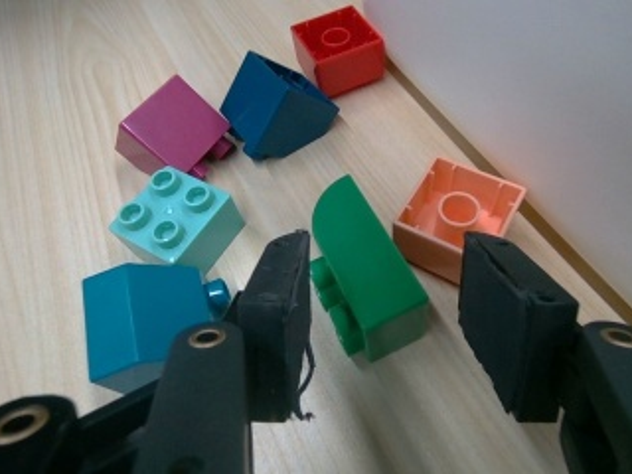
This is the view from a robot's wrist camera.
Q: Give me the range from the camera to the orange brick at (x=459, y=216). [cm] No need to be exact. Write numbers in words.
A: Fourteen centimetres
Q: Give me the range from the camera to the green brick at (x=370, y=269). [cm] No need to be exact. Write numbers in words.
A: Twelve centimetres
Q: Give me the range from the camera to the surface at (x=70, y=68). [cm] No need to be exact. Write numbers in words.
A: Twenty-four centimetres
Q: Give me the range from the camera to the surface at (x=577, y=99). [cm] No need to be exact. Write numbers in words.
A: Ten centimetres
